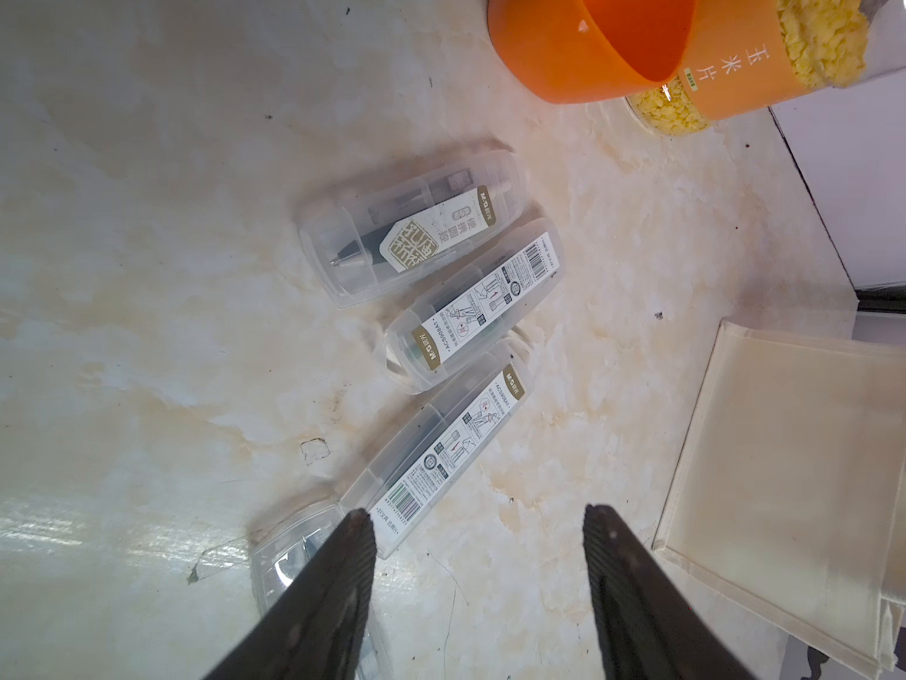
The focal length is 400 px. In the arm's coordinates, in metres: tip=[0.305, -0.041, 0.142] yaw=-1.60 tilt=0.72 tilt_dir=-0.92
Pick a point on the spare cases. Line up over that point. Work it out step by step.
Spare cases: pixel (442, 438)
Going straight down, the gripper lands at: (331, 410)
Gap right in the image ≈ 0.055 m
Gap up in the image ≈ -0.019 m
Image right, in the arm's axes = (cos(yaw), sin(yaw)) = (cos(-1.60), sin(-1.60)) = (-0.029, -1.000)
Image up, in the arm's axes = (-sin(yaw), cos(yaw)) = (1.000, -0.029)
Move = gap right × image right + gap up × image up = 0.055 × (-0.029, -1.000) + (-0.019) × (1.000, -0.029) = (-0.021, -0.054) m
Target = tip + move = (0.305, -0.041) + (-0.021, -0.054) = (0.284, -0.095) m
Distance to move = √((-0.021)² + (-0.054)²) = 0.058 m
Already lined up (within 0.02 m)? 0.058 ≥ 0.02, so no
